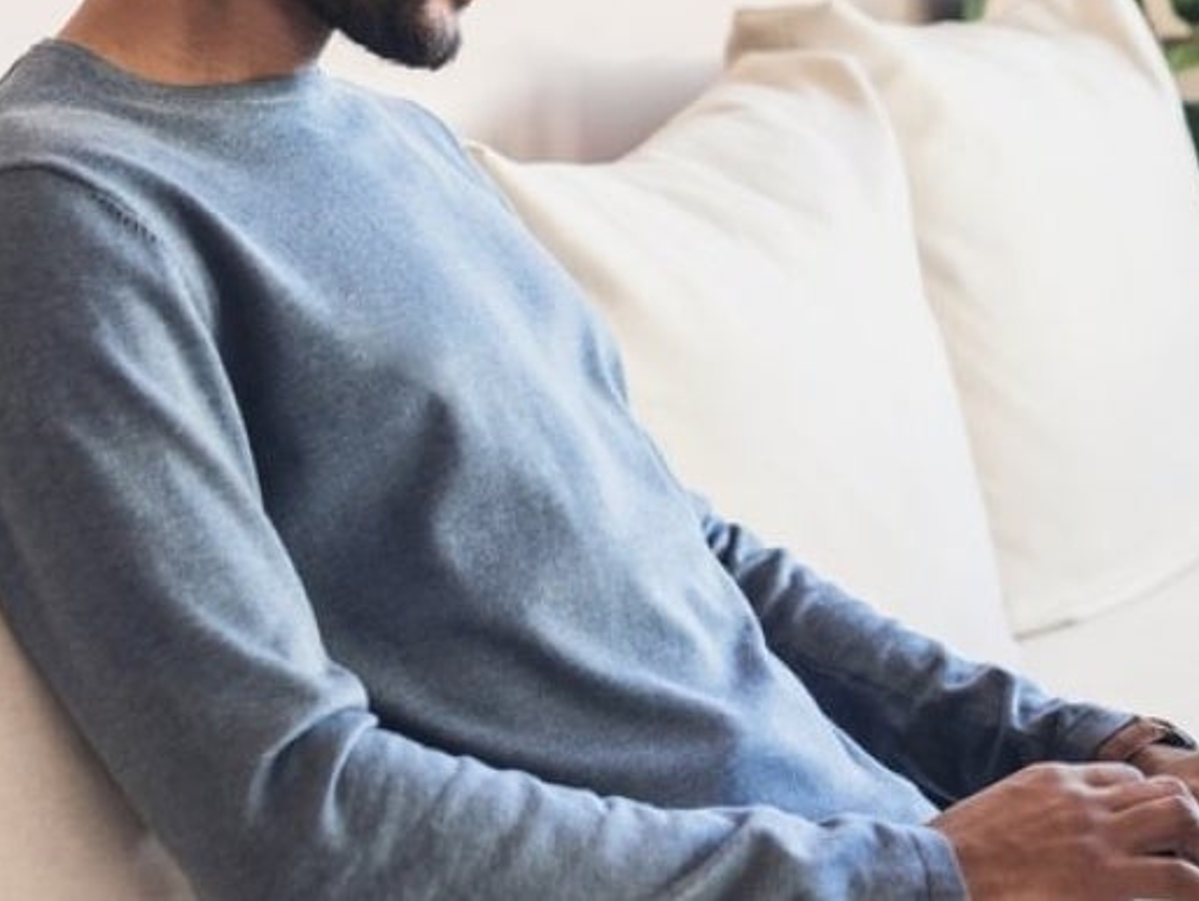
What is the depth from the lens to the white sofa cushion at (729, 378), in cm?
190.5
